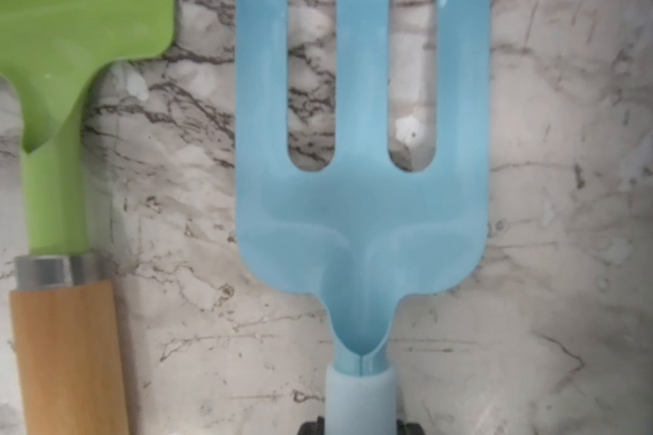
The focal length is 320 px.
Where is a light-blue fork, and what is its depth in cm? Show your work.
Pixel: (363, 208)
Endpoints: (239, 247), (484, 247)
Size in pixels = 484 − 239 = 245 px
True size ≈ 6.6 cm
Depth = focal length × true size ÷ size in pixels = 320 × 6.6 ÷ 245 = 8.6 cm
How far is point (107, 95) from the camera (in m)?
0.098
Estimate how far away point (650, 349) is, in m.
0.092
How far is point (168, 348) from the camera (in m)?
0.106
